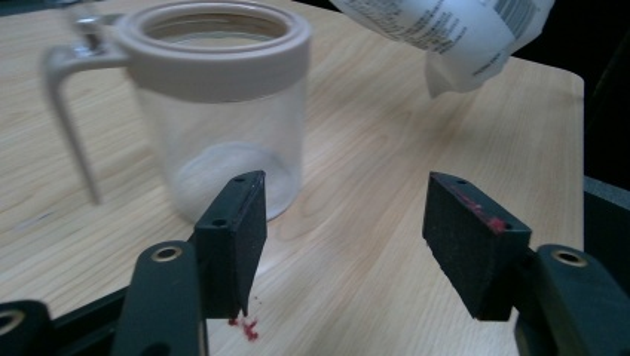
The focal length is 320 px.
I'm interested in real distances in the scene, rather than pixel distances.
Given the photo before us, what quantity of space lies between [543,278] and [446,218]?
0.031 meters

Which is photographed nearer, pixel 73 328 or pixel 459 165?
pixel 73 328

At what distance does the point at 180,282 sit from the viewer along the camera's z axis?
0.060 meters

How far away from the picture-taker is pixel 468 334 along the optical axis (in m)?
0.216

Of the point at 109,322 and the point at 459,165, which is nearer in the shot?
the point at 109,322

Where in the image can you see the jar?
(223,111)

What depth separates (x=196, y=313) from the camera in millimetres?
53

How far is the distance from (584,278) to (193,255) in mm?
78

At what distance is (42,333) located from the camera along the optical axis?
0.177 ft

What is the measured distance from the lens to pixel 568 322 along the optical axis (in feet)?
0.173

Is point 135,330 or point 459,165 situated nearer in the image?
point 135,330

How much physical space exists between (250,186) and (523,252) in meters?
0.071

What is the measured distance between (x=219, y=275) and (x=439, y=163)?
314mm

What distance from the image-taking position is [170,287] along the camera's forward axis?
59mm

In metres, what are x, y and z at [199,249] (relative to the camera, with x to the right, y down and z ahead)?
(-0.026, 0.016, 0.073)

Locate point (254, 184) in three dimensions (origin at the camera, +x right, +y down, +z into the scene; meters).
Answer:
(-0.018, 0.002, 0.096)

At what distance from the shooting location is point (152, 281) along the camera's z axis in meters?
0.061

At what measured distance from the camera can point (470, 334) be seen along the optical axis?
0.216 metres
